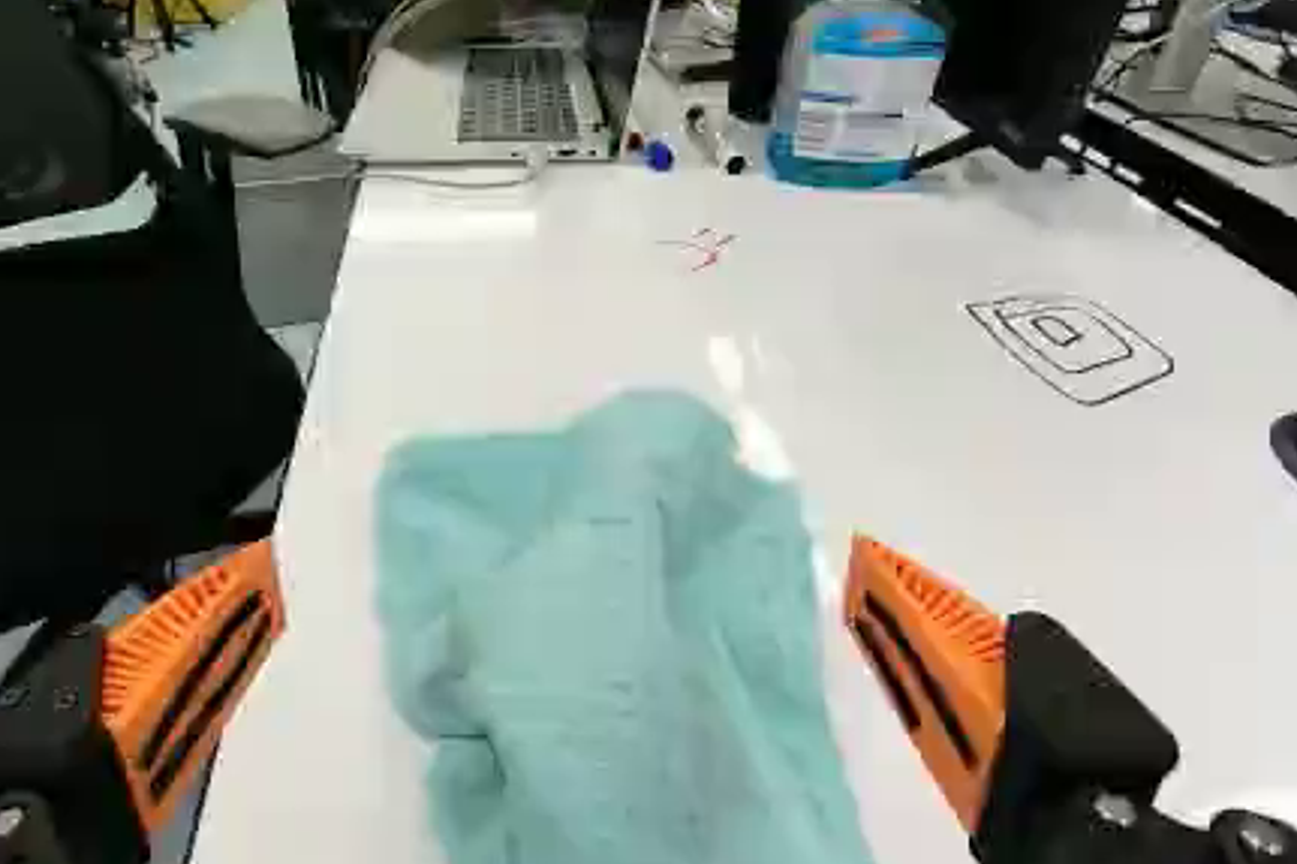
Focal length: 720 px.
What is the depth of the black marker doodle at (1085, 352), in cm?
39.5
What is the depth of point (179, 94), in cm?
306.0
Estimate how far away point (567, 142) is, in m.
0.596
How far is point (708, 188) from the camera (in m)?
0.561
